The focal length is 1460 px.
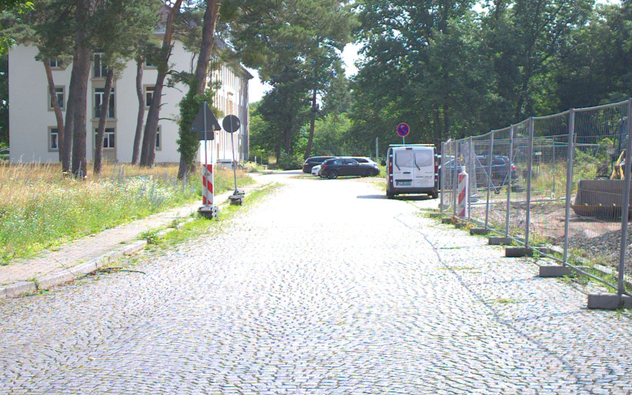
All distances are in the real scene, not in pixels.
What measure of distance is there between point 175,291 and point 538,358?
6.21 meters

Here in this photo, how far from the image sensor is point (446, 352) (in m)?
11.0

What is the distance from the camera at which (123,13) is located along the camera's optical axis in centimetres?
5994

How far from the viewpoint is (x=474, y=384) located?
9.49 metres

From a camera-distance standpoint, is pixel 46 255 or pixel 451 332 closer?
pixel 451 332

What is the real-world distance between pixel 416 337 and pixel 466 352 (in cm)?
96

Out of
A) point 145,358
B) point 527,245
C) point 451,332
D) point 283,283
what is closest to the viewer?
point 145,358

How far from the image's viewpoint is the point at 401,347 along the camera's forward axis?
37.2 feet

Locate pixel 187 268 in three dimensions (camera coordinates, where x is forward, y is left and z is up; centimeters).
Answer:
(1961, 172, -94)

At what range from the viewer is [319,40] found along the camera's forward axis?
2639 inches

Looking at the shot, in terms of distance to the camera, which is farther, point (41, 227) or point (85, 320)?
point (41, 227)

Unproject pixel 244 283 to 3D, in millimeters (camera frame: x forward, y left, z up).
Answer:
(16969, 824, -985)

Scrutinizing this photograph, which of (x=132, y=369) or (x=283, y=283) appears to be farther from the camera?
(x=283, y=283)

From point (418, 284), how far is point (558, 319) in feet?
12.0

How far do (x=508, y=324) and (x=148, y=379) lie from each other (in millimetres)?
4179

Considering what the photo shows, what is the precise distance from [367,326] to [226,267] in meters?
7.00

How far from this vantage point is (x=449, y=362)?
10507 mm

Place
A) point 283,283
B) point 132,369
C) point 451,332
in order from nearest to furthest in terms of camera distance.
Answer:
point 132,369 → point 451,332 → point 283,283

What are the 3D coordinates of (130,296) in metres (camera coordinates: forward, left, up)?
(15.76, 2.00, -1.06)

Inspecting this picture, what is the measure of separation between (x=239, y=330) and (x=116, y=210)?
759 inches

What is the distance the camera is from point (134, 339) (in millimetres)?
11857

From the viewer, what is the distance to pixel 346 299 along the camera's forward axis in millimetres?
14962

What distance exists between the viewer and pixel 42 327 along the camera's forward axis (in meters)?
13.1
